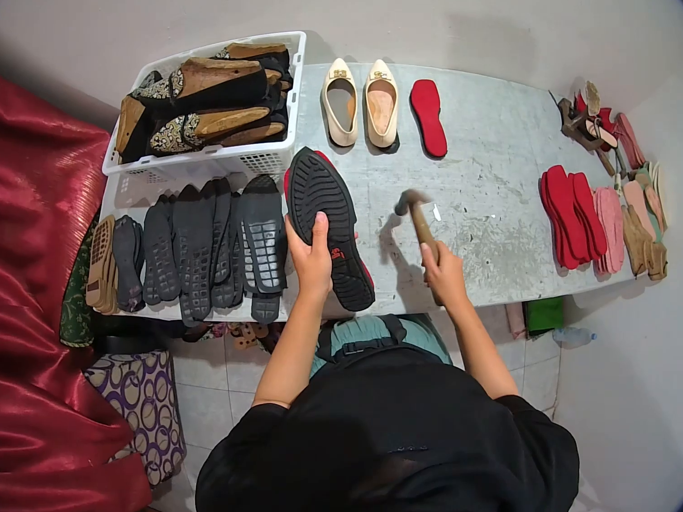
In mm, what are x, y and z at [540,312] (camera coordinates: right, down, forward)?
(1094, 312, 1226)

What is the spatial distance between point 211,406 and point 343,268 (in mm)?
1323

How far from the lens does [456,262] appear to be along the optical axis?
42.9cm

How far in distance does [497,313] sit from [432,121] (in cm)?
107.0

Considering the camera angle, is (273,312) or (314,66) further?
(314,66)

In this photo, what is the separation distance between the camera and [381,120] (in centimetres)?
59.6

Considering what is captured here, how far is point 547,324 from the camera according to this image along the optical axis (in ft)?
4.04

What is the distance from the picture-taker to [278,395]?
350 mm

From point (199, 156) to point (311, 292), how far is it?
0.32 metres

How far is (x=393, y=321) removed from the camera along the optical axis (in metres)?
0.45

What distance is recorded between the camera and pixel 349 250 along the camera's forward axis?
0.39 meters

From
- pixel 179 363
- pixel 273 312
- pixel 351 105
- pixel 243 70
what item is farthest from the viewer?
pixel 179 363

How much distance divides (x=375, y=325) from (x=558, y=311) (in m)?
1.49

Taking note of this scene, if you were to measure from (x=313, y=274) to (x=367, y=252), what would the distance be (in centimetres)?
22.1

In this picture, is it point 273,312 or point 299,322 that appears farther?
point 273,312

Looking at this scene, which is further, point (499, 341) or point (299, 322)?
point (499, 341)

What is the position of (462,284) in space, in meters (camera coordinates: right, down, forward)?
(0.197, 0.047, 0.422)

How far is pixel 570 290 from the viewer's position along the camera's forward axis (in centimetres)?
54.0

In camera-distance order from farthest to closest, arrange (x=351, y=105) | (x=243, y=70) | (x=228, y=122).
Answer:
(x=351, y=105) > (x=228, y=122) > (x=243, y=70)

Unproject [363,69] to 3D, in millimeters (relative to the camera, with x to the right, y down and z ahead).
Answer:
(66, -530, 662)

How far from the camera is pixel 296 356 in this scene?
14.34 inches

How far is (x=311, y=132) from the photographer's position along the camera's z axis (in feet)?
2.02

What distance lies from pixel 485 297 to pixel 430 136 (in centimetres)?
38.8
